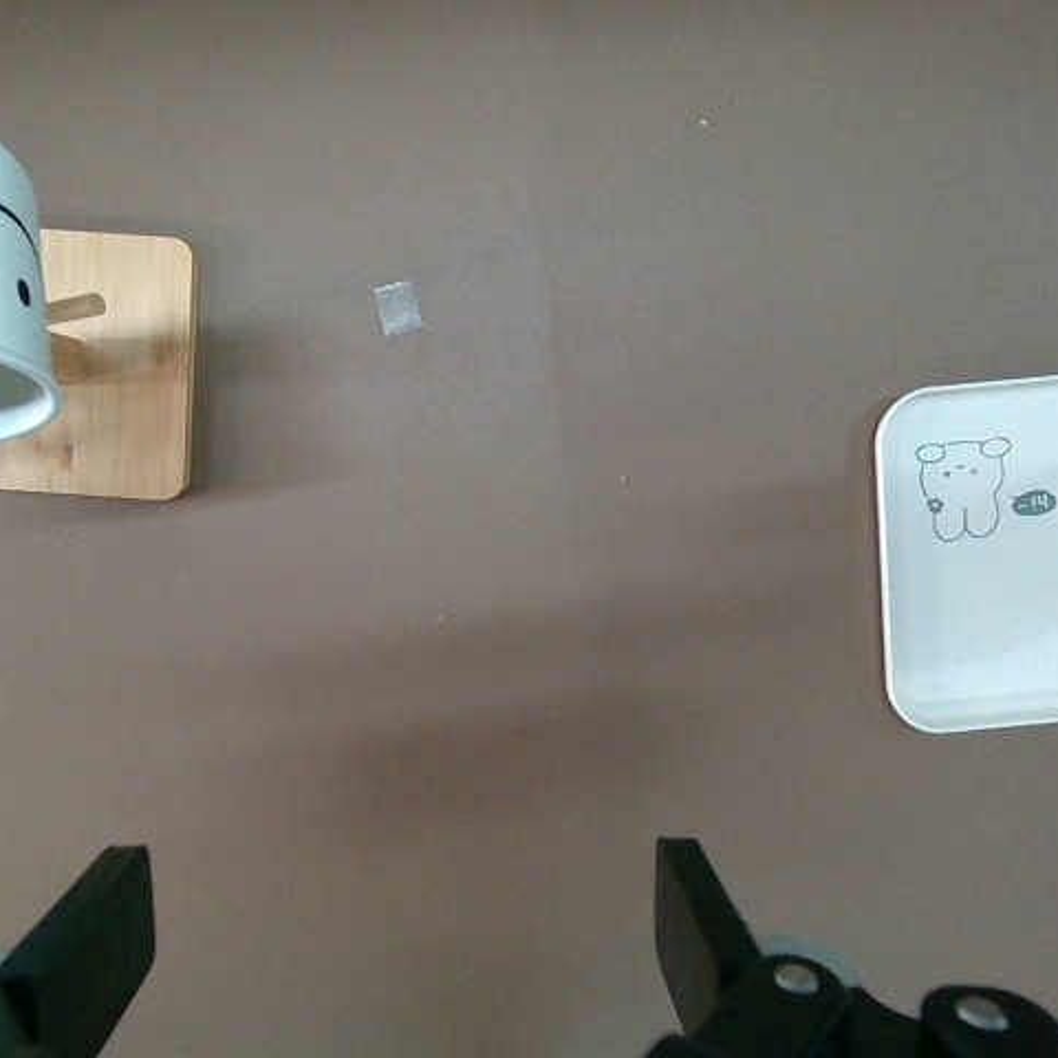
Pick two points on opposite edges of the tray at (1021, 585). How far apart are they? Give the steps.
Real size ~ 21.9 cm
Edges: (1016, 380), (1031, 721)
Apparent size = sqrt((1031 - 1016)**2 + (721 - 380)**2) = 341 px
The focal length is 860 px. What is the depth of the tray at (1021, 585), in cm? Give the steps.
Depth = focal length * real size / apparent size = 860 * 21.9 / 341 = 55.2 cm
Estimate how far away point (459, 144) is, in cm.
51.8
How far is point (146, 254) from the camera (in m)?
0.512
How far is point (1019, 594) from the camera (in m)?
0.540
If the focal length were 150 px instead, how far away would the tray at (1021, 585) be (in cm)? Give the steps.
Depth = focal length * real size / apparent size = 150 * 21.9 / 341 = 9.6 cm
